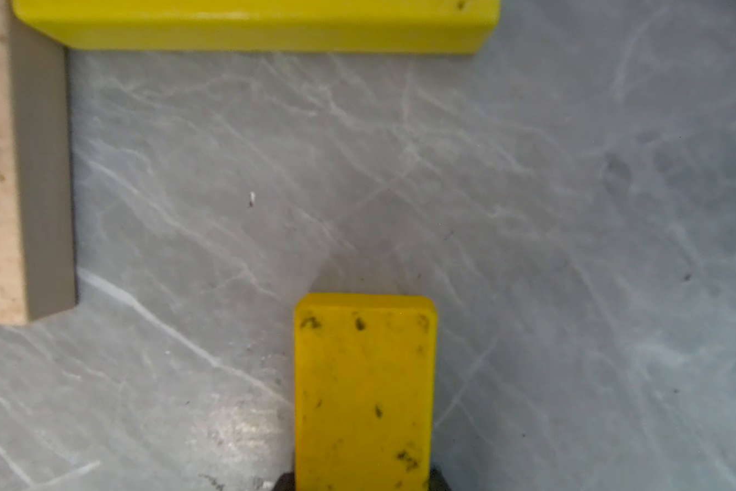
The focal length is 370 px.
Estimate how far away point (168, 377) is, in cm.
9.8
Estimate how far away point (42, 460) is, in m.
0.103
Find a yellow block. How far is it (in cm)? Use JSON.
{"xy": [379, 5], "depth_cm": 6.9}
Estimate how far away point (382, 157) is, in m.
0.087
